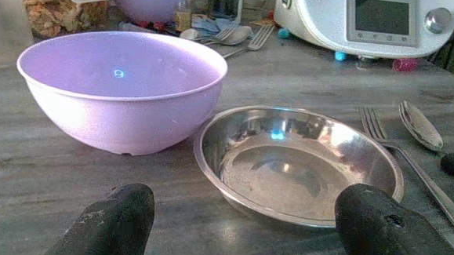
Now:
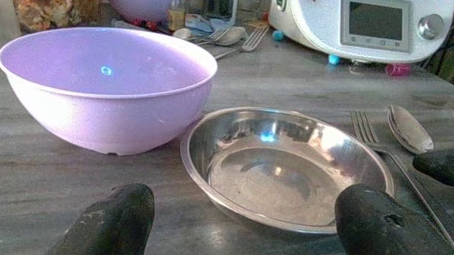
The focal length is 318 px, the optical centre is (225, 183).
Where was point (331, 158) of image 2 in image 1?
[340, 154]
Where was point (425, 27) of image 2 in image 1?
[432, 20]
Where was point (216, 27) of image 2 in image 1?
[222, 27]
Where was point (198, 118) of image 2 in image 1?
[210, 118]
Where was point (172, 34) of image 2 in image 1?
[179, 35]
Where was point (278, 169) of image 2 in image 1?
[289, 166]
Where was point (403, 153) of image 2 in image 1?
[414, 148]
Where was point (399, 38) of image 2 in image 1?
[406, 32]
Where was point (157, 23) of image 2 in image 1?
[163, 24]
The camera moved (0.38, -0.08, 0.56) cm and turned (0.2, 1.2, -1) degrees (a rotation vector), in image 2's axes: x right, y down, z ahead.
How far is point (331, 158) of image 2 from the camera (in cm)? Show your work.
In image 1: (340, 154)
Lens distortion: small
With the camera's turn undone = (340, 154) rotated by (-0.2, -1.2, 1) degrees = (333, 157)
Shift in x = 333 - 331 = 2 px, too small to triangulate
Depth by eye ≈ 24.3 cm
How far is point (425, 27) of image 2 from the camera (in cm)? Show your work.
In image 1: (432, 20)
Lens distortion: small
With the camera's turn undone = (432, 20) rotated by (-0.2, -1.2, 1) degrees = (425, 27)
Shift in x = 425 - 425 = 0 px, too small to triangulate
Depth by eye ≈ 48.8 cm
